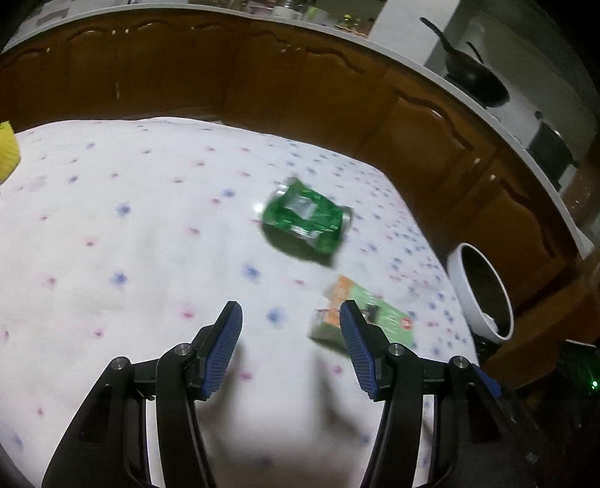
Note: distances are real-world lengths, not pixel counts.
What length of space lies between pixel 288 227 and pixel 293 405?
0.467 ft

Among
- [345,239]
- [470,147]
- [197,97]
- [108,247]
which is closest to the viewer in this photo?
[108,247]

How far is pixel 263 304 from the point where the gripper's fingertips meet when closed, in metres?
0.050

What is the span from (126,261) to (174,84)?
4.196 feet

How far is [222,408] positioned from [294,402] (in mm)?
49

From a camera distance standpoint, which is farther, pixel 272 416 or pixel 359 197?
pixel 359 197

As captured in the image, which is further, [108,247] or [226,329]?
[108,247]

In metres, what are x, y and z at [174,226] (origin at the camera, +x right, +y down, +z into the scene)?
(-0.102, -0.019, 0.188)

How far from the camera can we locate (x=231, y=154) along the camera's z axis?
0.284m

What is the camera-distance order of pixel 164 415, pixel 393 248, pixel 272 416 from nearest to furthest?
pixel 164 415 < pixel 272 416 < pixel 393 248

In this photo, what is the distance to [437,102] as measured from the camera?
1.635ft

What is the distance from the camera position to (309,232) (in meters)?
0.196

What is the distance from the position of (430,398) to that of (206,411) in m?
0.207

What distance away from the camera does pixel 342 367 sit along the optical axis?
0.162m

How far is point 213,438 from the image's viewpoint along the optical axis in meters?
0.101

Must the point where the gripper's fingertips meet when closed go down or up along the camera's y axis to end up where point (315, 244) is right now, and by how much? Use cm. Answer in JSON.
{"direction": "up", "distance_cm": 3.7}

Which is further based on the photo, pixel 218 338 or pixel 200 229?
pixel 200 229

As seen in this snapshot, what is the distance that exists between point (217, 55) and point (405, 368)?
1475 millimetres

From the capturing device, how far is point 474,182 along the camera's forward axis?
51.6cm

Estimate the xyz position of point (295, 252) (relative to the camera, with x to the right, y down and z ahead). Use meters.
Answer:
(0.005, 0.005, 0.219)

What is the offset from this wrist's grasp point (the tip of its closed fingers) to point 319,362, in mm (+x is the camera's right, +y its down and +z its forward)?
(23, 52, 29)

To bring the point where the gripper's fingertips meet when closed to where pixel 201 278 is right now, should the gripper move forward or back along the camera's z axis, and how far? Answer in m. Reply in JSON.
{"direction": "forward", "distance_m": 0.039}

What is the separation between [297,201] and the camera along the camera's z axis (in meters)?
0.210

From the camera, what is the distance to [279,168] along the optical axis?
0.984 ft

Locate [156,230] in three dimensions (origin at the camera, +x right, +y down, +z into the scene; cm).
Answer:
(-11.6, -1.4, 17.8)

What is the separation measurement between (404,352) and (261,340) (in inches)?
4.31

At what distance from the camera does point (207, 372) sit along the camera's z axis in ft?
0.222
